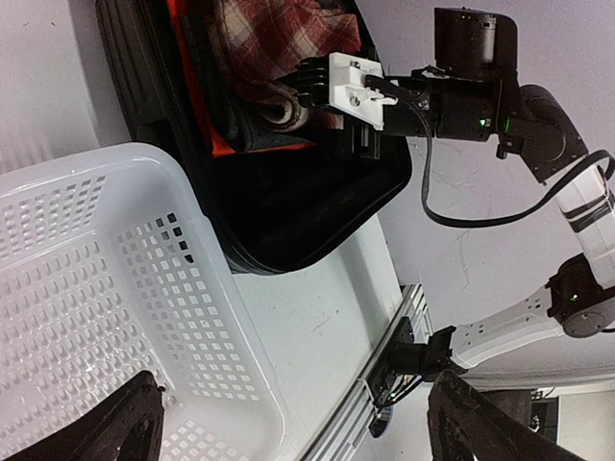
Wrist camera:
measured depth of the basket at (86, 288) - 23.1 cm
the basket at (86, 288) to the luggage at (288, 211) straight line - 21.7 cm
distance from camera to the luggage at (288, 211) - 35.4 cm
